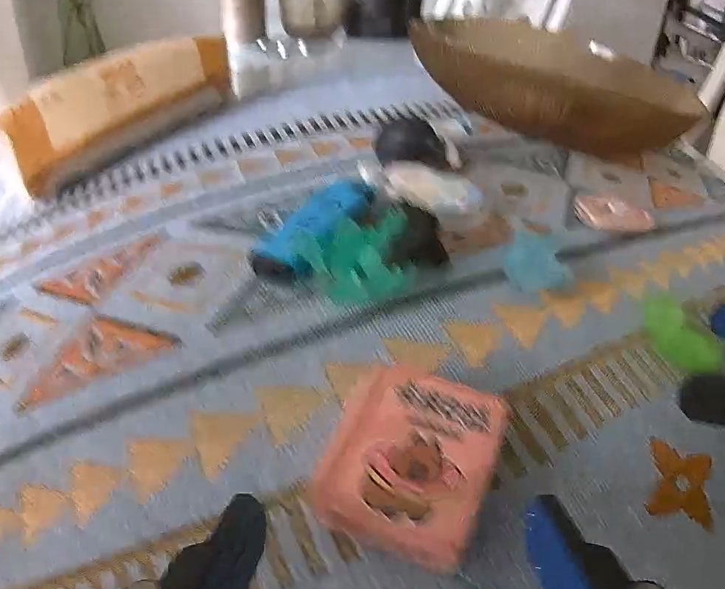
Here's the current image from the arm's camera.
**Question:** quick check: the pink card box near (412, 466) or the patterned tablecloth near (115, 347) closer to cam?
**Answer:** pink card box

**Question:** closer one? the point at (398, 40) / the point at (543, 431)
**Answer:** point at (543, 431)

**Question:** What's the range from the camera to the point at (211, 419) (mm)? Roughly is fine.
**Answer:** 153

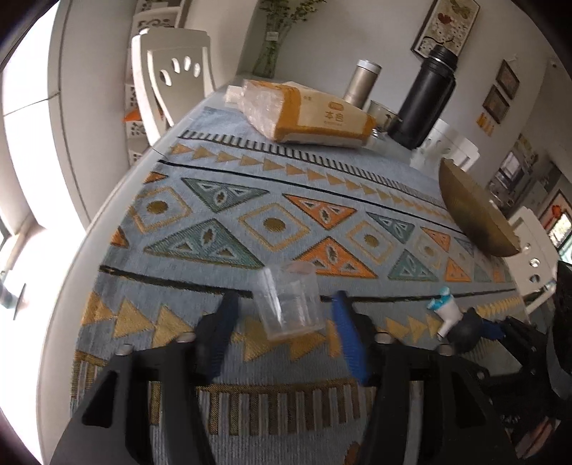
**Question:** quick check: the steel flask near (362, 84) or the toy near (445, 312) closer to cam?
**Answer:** toy

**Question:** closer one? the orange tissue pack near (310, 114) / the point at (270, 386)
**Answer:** point at (270, 386)

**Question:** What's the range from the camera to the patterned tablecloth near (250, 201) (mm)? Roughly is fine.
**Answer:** 192

